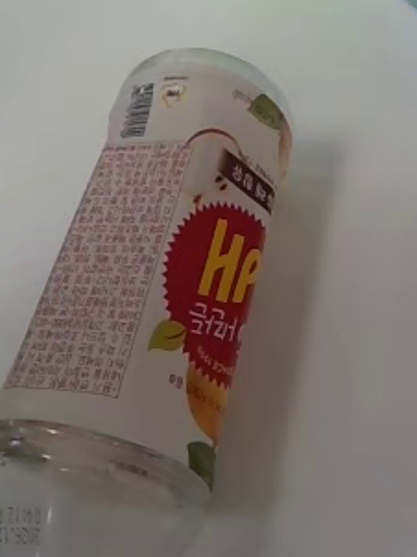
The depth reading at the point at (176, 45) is 365 mm.
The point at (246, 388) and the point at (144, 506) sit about 71 mm from each other.
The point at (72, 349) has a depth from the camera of 197 mm.
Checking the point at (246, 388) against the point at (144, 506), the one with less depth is the point at (144, 506).
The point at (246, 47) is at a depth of 348 mm.
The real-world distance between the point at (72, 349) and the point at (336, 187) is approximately 134 mm.
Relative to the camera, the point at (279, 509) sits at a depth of 224 mm.
